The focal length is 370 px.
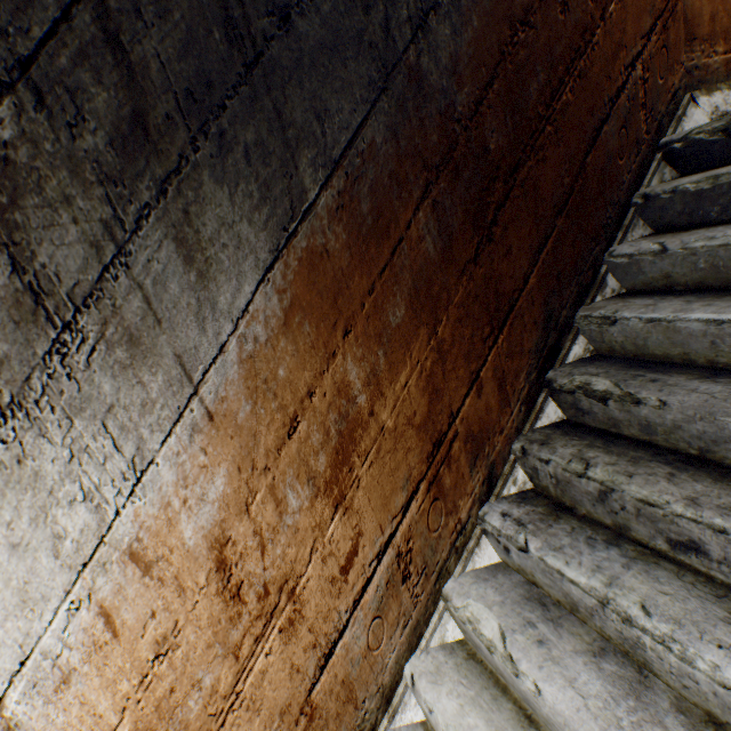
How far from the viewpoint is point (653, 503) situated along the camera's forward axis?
1.05 metres

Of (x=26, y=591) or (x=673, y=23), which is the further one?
(x=673, y=23)

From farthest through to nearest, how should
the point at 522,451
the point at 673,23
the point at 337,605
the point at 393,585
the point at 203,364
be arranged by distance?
the point at 673,23 → the point at 522,451 → the point at 393,585 → the point at 337,605 → the point at 203,364

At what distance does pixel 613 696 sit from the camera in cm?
95

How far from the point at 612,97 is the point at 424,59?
0.95 metres

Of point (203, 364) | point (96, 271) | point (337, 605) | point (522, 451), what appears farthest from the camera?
point (522, 451)

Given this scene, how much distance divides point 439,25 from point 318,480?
1373 mm

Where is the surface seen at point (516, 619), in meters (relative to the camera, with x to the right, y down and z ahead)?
(0.50, 0.83, 1.20)

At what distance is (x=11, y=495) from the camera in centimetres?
75

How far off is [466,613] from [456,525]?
0.28 metres

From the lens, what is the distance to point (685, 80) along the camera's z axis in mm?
1707

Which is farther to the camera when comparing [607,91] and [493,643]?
[607,91]

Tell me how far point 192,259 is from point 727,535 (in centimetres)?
146

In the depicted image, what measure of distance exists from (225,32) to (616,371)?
5.09ft

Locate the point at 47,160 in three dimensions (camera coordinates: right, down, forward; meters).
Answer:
(-0.61, -0.39, 0.70)

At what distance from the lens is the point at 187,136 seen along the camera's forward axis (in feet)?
2.65

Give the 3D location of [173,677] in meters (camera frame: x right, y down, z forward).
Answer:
(-0.50, 0.82, 0.96)

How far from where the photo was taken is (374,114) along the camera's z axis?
1005mm

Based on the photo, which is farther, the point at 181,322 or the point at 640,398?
the point at 640,398

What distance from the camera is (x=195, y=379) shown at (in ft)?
2.90

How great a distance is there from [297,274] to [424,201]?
471mm

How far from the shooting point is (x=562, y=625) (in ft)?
3.74

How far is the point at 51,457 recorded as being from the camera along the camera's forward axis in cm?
77
